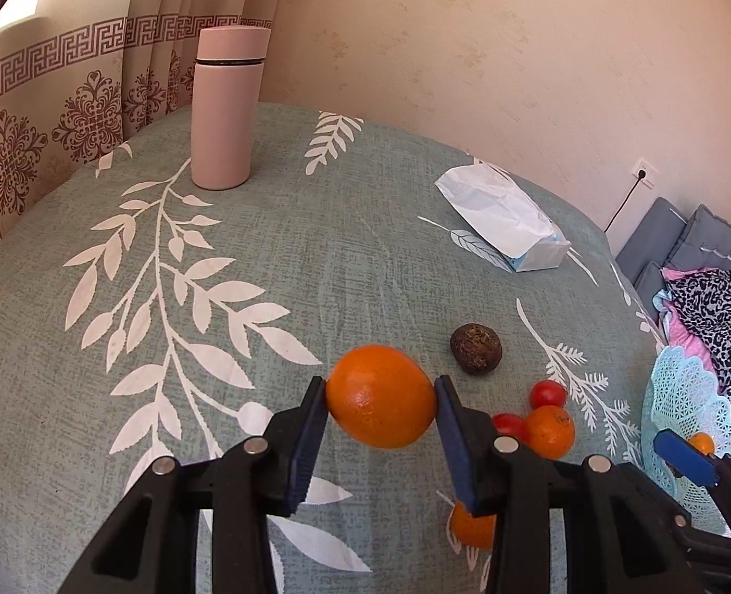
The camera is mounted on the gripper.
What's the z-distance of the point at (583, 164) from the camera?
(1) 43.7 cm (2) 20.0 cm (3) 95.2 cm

3

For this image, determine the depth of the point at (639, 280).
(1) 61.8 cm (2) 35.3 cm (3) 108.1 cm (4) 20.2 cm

3

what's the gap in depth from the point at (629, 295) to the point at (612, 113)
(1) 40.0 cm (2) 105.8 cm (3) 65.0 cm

1

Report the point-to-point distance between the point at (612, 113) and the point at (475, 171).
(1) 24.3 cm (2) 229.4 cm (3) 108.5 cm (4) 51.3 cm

3

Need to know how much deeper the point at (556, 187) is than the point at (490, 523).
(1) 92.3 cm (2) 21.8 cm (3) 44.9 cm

1

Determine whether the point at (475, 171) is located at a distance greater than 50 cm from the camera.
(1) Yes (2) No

2

